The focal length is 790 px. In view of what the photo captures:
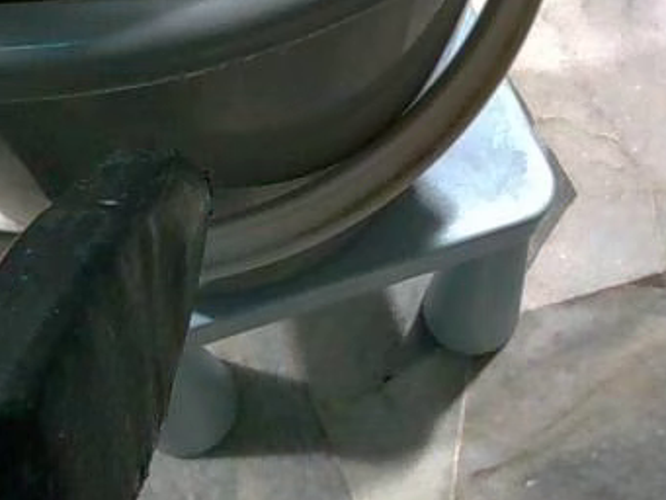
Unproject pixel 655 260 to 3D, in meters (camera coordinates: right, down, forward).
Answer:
(0.296, 0.010, 0.713)

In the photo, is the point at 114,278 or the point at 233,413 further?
the point at 233,413

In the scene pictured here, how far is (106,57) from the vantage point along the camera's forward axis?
145 mm

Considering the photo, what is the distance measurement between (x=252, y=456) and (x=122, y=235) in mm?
613

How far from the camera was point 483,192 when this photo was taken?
0.43 m

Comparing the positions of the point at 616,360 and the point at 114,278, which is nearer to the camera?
the point at 114,278

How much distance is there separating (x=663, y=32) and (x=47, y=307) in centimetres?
84.5

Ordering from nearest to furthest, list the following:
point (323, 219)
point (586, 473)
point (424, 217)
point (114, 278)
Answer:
point (114, 278)
point (323, 219)
point (424, 217)
point (586, 473)

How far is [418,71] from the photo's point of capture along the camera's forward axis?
26.3 centimetres

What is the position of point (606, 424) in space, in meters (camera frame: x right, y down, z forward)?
(0.229, 0.146, 0.666)

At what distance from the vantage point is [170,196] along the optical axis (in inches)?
3.46

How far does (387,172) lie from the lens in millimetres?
281

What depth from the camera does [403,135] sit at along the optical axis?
281 mm

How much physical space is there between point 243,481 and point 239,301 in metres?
0.28

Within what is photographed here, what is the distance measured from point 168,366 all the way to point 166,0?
0.08m

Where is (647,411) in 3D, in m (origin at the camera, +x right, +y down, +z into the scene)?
(0.266, 0.136, 0.669)

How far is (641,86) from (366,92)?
615mm

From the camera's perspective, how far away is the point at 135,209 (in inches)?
3.14

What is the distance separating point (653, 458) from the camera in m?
0.66

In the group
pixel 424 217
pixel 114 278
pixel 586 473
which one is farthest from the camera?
pixel 586 473

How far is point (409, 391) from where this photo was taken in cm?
67.8

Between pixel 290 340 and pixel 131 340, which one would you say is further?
pixel 290 340
